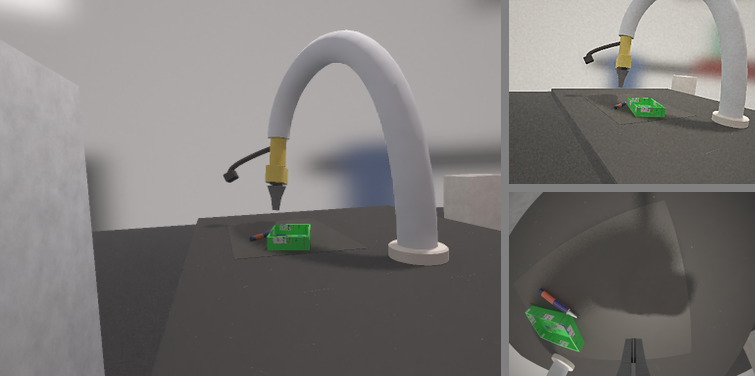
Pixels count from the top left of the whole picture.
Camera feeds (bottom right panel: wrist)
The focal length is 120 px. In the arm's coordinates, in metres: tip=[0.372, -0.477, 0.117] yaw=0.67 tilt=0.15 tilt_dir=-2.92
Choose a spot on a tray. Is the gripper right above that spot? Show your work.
Tray: at (556, 334)
Where the gripper would land: (637, 317)
Error right in the image ≈ -0.187 m
Error up in the image ≈ -0.089 m
Image right, in the arm's axes = (cos(yaw), sin(yaw)) = (cos(0.67), sin(0.67)) = (0.784, 0.621)
Image up, in the arm's axes = (-sin(yaw), cos(yaw)) = (-0.621, 0.784)
Move = error right · image right + error up · image up = -0.187 · (0.784, 0.621) + (-0.089) · (-0.621, 0.784) = (-0.091, -0.186) m
Target = tip + move = (0.372, -0.477) + (-0.091, -0.186) = (0.281, -0.663) m
Distance to move = √((-0.091)² + (-0.186)²) = 0.207 m
Lined up (within 0.02 m)? 0.207 ≥ 0.02, so no
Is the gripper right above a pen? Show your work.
Pen: at (556, 303)
Where the gripper would land: (637, 317)
Error right in the image ≈ -0.131 m
Error up in the image ≈ 0.013 m
Image right, in the arm's axes = (cos(yaw), sin(yaw)) = (cos(0.67), sin(0.67)) = (0.784, 0.621)
Image up, in the arm's axes = (-sin(yaw), cos(yaw)) = (-0.621, 0.784)
Move = error right · image right + error up · image up = -0.131 · (0.784, 0.621) + 0.013 · (-0.621, 0.784) = (-0.111, -0.071) m
Target = tip + move = (0.372, -0.477) + (-0.111, -0.071) = (0.261, -0.548) m
Distance to move = √((-0.111)² + (-0.071)²) = 0.132 m
Lined up (within 0.02 m)? 0.132 ≥ 0.02, so no
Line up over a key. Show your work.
Key: at (559, 326)
Where the gripper would land: (637, 317)
Error right in the image ≈ -0.157 m
Error up in the image ≈ -0.052 m
Image right, in the arm's axes = (cos(yaw), sin(yaw)) = (cos(0.67), sin(0.67)) = (0.784, 0.621)
Image up, in the arm's axes = (-sin(yaw), cos(yaw)) = (-0.621, 0.784)
Move = error right · image right + error up · image up = -0.157 · (0.784, 0.621) + (-0.052) · (-0.621, 0.784) = (-0.091, -0.138) m
Target = tip + move = (0.372, -0.477) + (-0.091, -0.138) = (0.281, -0.615) m
Distance to move = √((-0.091)² + (-0.138)²) = 0.165 m
Lined up before the move (within 0.02 m)? 0.165 ≥ 0.02, so no
